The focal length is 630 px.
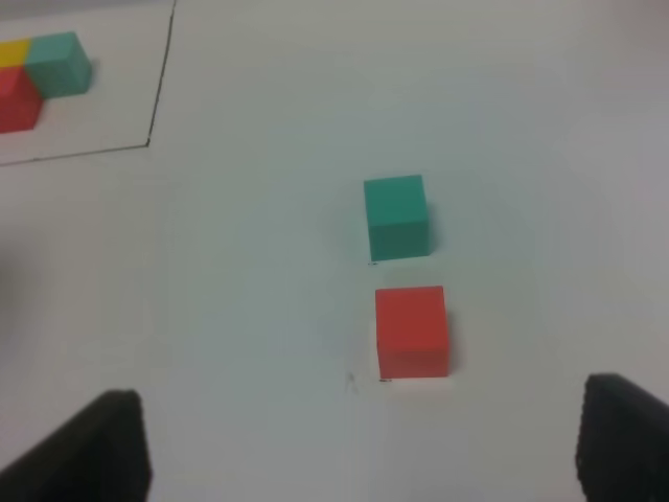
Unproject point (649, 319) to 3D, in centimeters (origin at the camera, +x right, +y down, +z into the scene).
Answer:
(18.2, 3.7, 36.5)

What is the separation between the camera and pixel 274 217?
0.455 m

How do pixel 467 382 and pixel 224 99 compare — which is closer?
pixel 467 382

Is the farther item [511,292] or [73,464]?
[511,292]

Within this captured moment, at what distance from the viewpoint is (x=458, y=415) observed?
0.345 m

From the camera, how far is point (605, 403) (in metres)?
0.110

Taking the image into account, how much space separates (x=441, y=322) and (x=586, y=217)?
0.145 metres

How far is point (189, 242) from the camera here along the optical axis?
0.450 meters

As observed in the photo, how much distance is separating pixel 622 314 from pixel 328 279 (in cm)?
17.8

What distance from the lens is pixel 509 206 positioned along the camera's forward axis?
0.432m

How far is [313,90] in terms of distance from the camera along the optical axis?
21.31 inches

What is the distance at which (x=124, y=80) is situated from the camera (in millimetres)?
581

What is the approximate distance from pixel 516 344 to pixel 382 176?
0.542 feet

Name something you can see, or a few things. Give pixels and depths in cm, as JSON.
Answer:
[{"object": "teal cube", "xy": [396, 217], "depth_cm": 39.3}]

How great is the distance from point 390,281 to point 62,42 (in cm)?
36.0

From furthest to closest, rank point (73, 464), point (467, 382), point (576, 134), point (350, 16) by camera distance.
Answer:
1. point (350, 16)
2. point (576, 134)
3. point (467, 382)
4. point (73, 464)

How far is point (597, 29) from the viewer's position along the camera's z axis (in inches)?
21.30

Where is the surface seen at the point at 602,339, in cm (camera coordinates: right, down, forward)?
(15.4, 4.8, 36.1)
